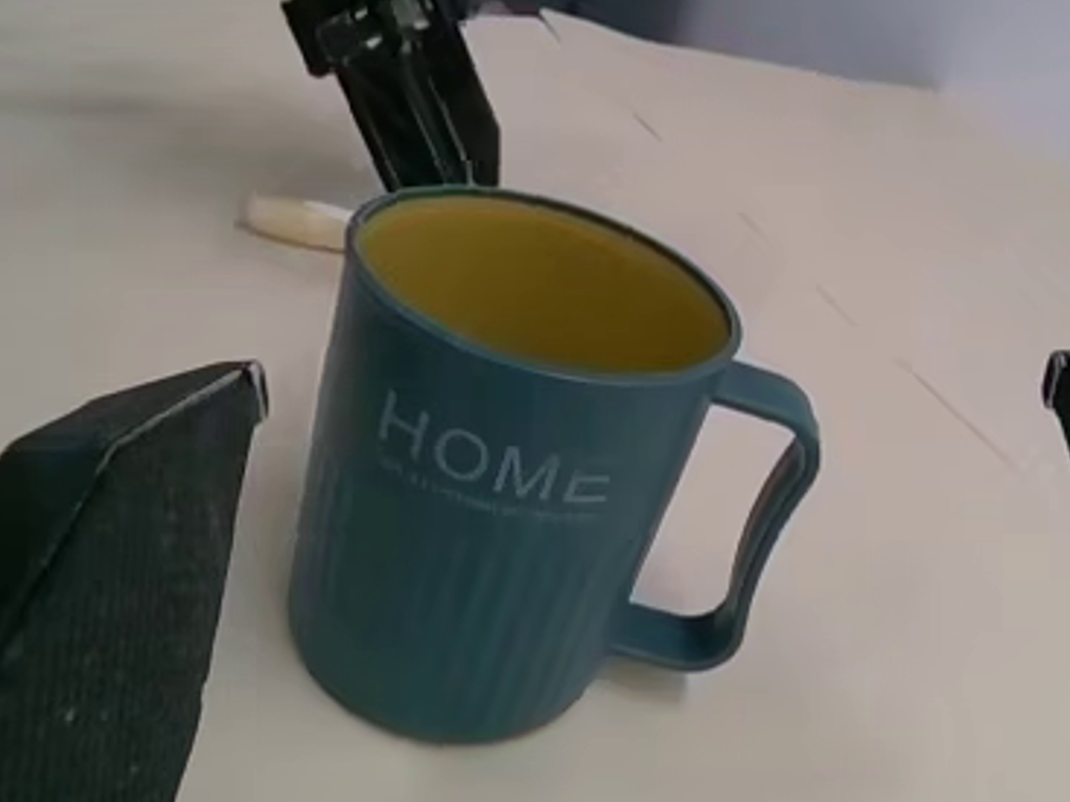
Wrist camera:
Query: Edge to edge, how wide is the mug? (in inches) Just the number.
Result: 3.8
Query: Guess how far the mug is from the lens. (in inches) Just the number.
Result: 7.9
